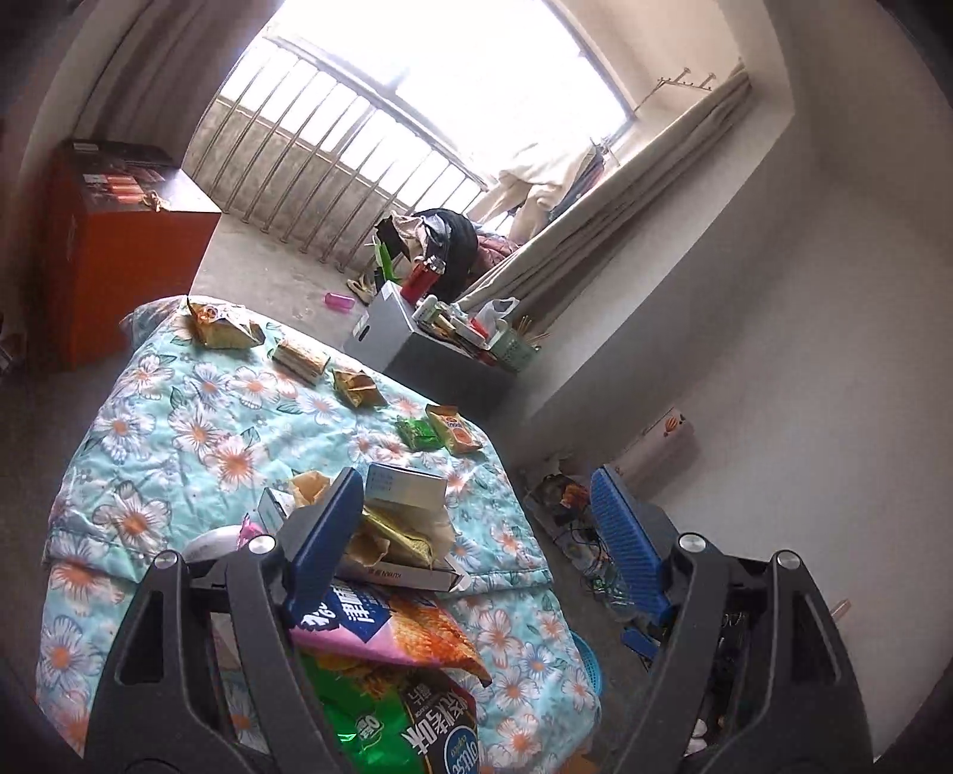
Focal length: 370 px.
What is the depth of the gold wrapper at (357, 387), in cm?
52.5
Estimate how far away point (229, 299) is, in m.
1.182
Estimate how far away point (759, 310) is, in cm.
146.9
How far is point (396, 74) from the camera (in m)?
1.580
